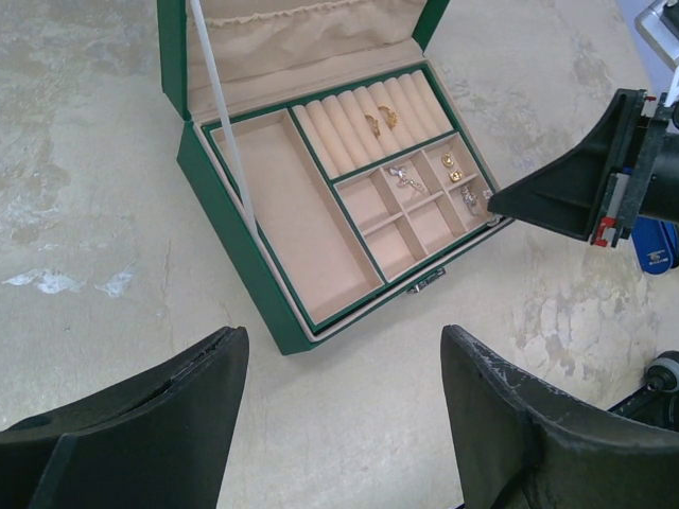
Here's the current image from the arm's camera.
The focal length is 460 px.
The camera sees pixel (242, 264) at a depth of 33 cm.
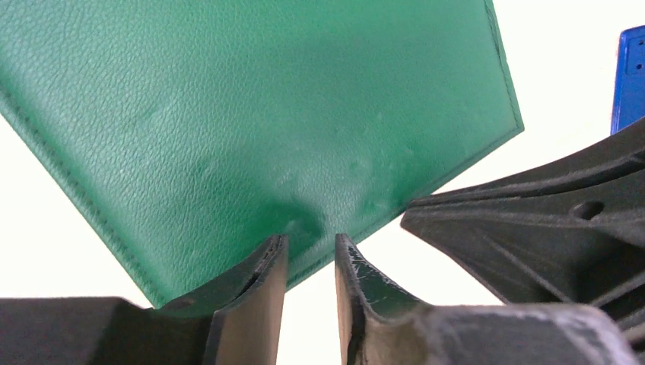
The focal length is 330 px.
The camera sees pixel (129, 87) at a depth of 12 cm.
